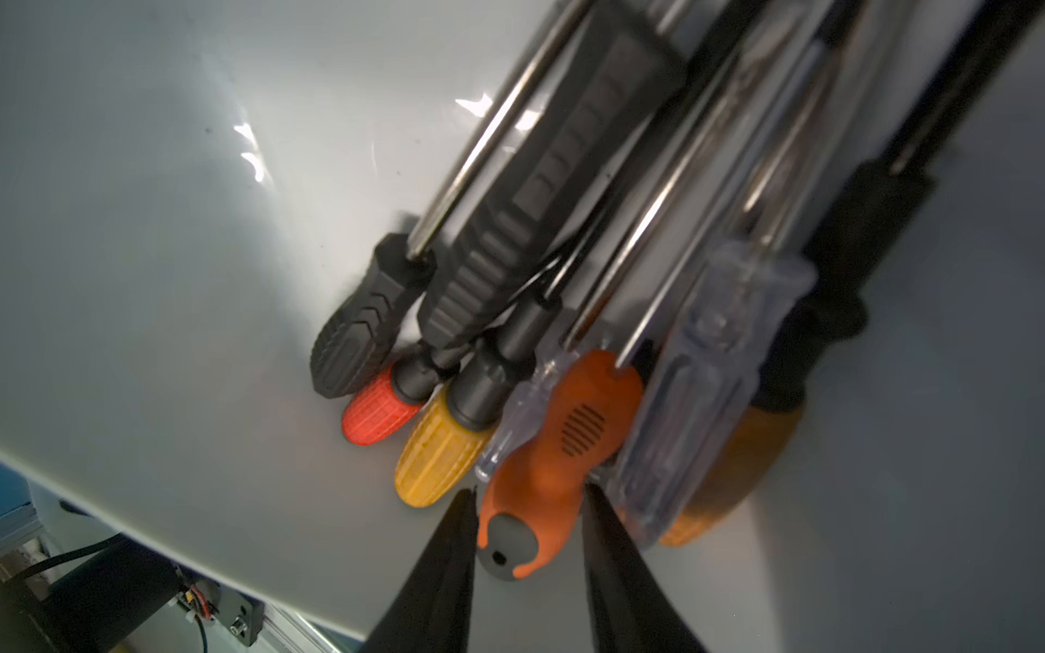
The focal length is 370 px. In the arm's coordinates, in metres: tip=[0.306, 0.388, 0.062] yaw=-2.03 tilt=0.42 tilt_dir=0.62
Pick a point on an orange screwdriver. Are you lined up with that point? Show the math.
Orange screwdriver: at (565, 436)
Going straight down, the gripper lands at: (547, 510)
Error right in the picture: about 0.003 m
Error up in the picture: about 0.019 m
Picture right, in the arm's axes = (cos(yaw), sin(yaw)) = (cos(-2.03), sin(-2.03)) = (-0.443, -0.896)
Picture up, in the arm's axes = (-sin(yaw), cos(yaw)) = (0.896, -0.443)
Move = error right * picture right + error up * picture up = 0.003 * (-0.443, -0.896) + 0.019 * (0.896, -0.443) = (0.016, -0.011) m
Goal = tip + move = (0.306, 0.388) + (0.016, -0.011) = (0.322, 0.377) m
Distance to move = sqrt(0.016^2 + (-0.011)^2) = 0.019 m
Lined up (within 0.02 m)? 0.019 < 0.02, so yes
